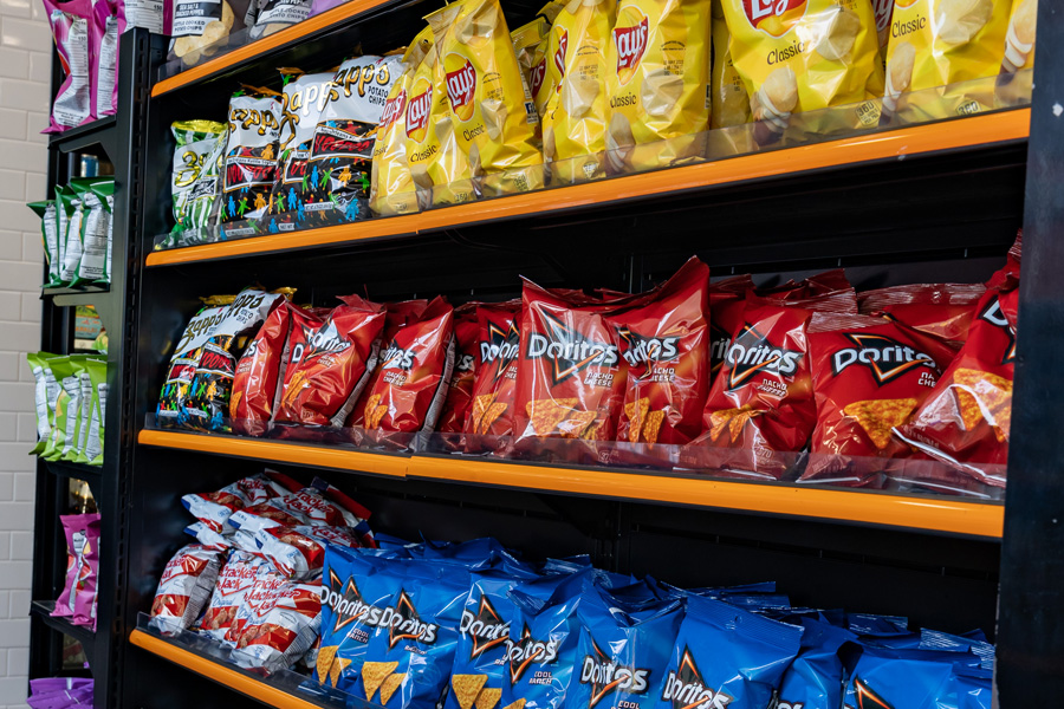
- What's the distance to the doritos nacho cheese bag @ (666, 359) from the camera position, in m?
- 1.44 metres
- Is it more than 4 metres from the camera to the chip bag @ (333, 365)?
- no
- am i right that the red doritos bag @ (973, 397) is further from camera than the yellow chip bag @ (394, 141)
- no
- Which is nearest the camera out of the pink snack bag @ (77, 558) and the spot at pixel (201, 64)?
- the spot at pixel (201, 64)
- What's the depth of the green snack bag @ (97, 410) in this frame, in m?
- 2.23 metres
